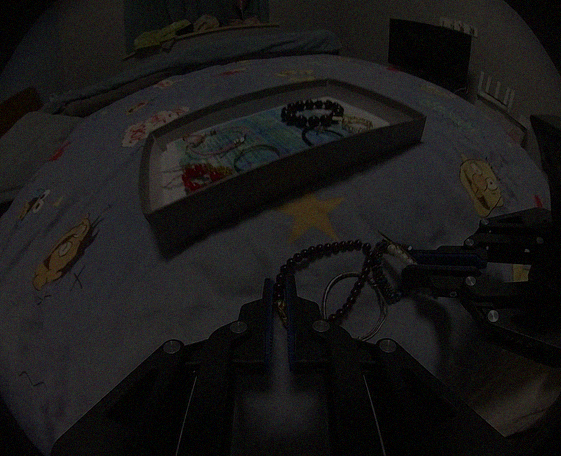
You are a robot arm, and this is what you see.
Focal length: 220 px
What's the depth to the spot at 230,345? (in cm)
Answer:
6.8
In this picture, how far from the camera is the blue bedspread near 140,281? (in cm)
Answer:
12.2
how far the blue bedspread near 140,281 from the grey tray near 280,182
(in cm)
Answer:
12.0
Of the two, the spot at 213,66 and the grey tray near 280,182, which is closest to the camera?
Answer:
grey tray near 280,182
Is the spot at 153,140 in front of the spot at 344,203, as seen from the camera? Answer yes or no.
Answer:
No
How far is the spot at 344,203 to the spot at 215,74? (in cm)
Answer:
80.3
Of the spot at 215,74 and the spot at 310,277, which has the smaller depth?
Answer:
spot at 310,277
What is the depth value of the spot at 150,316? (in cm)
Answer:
10.7
